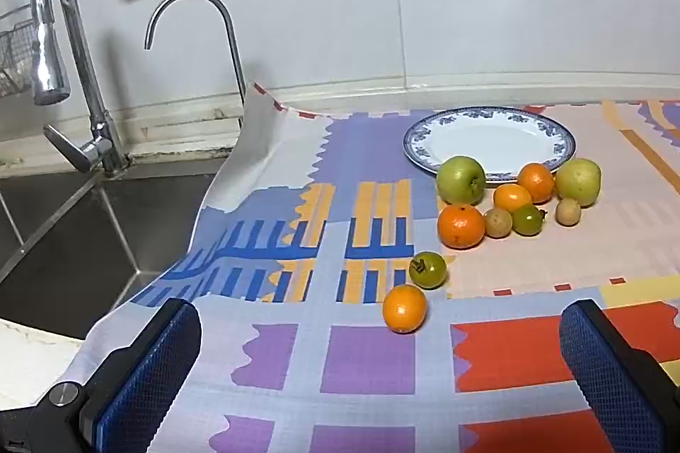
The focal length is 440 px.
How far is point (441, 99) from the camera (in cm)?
64.3
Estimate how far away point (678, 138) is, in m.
0.53
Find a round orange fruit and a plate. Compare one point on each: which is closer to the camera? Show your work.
Round orange fruit: pixel (461, 227), depth ≈ 36.5 cm
Plate: pixel (504, 140), depth ≈ 55.6 cm
Depths: 36.5 < 55.6
Answer: round orange fruit
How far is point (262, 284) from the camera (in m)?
0.36
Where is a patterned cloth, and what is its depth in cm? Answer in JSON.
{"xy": [308, 415], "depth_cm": 24.1}
